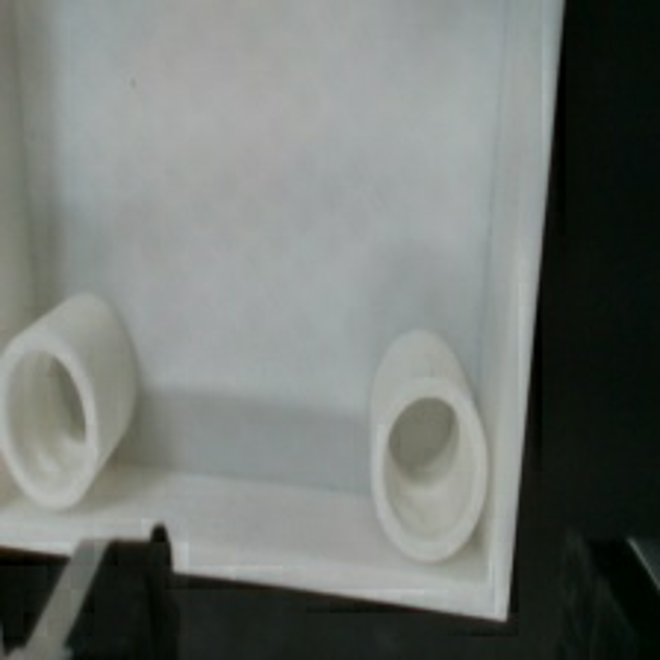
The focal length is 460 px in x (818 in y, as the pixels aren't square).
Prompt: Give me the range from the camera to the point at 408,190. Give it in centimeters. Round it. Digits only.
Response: 15

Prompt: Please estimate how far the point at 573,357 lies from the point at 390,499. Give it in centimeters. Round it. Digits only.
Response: 7

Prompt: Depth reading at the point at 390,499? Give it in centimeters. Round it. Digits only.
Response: 13

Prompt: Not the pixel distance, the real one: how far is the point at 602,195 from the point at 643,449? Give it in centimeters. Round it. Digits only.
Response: 5

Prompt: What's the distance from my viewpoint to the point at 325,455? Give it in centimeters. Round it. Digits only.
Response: 16

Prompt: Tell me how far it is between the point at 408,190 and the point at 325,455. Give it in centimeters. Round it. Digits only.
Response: 6

